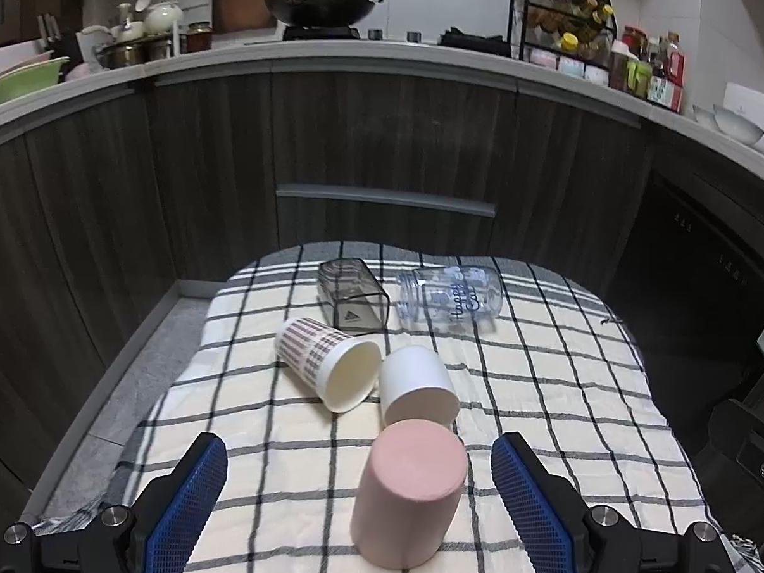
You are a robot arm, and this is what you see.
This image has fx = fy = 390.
<question>Relative to the white cup located at <414, 385>, is the pink cup located at <414, 473> closer to or farther from the camera?</question>
<answer>closer</answer>
<question>For moving the white cup located at <414, 385> to the pink cup located at <414, 473>, state the direction in the image: up or down.</question>
<answer>down</answer>
<question>Moving the patterned paper cup located at <340, 365> toward the pink cup located at <414, 473>: up or down, as seen in the picture?</question>
<answer>down</answer>
<question>Versus the patterned paper cup located at <340, 365>, is the pink cup located at <414, 473> closer or farther in camera depth?</question>
<answer>closer</answer>
<question>Does the patterned paper cup located at <340, 365> measure wider than 40 millimeters? Answer yes or no.</question>
<answer>Yes</answer>
